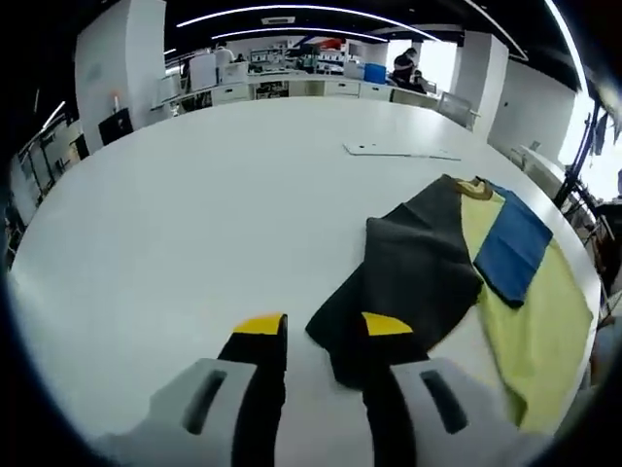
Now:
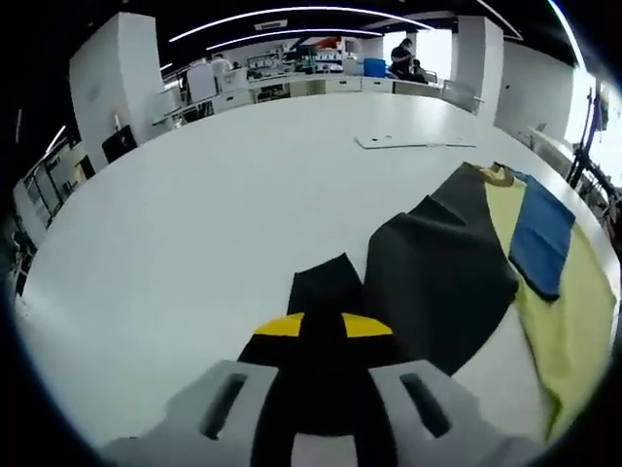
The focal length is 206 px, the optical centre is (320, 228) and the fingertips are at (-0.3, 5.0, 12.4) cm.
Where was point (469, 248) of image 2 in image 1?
[436, 253]
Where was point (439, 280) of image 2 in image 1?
[403, 278]
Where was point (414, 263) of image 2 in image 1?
[381, 263]
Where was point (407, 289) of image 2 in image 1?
[372, 284]
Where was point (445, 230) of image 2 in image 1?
[414, 235]
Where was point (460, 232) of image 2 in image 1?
[428, 237]
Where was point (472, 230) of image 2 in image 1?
[441, 236]
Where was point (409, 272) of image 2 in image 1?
[375, 270]
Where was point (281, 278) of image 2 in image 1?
[267, 274]
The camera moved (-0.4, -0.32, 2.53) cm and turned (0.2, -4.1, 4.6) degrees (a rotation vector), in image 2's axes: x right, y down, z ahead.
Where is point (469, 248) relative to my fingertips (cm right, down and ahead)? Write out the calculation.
In image 1: (436, 253)
Lens distortion: too large to triangulate
Depth by eye ~ 14.9 cm
Right of the camera ~ 13.5 cm
Down from the camera ~ 1.8 cm
Offset = (right, down, depth) - fingertips = (13.5, 1.8, 14.9) - (-0.3, 5.0, 12.4) = (13.8, -3.2, 2.5) cm
Between the fingers? no
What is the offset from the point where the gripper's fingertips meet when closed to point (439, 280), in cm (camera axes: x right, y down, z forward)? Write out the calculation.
In image 1: (403, 278)
Lens distortion: too large to triangulate
Depth by eye ~ 13.3 cm
Right of the camera ~ 9.0 cm
Down from the camera ~ 3.9 cm
Offset = (right, down, depth) - fingertips = (9.0, 3.9, 13.3) - (-0.3, 5.0, 12.4) = (9.3, -1.1, 0.9) cm
Between the fingers? no
